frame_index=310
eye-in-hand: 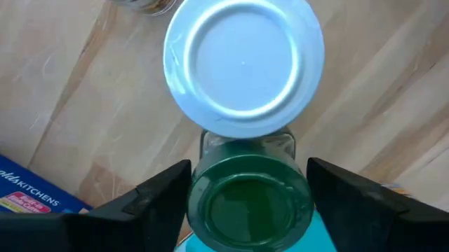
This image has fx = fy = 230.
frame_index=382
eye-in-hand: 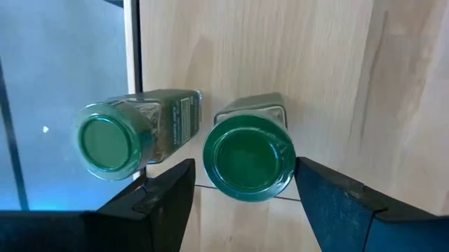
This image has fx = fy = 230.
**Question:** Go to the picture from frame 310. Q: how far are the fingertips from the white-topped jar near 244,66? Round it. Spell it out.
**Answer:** six centimetres

